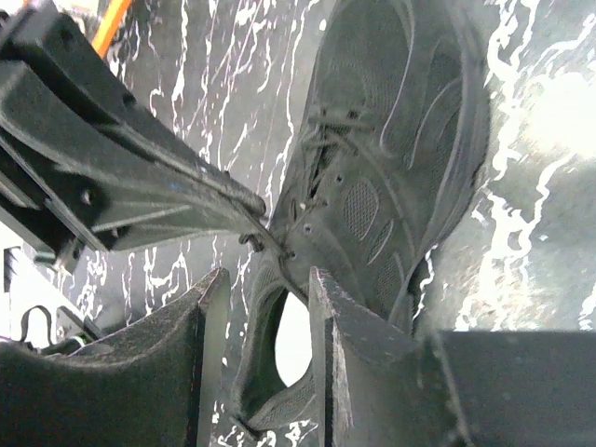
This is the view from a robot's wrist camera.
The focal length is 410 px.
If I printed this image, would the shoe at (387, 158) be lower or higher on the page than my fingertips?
higher
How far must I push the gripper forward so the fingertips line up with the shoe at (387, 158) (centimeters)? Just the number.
7.7
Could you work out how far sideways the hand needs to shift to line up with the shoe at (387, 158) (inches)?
right 2.4
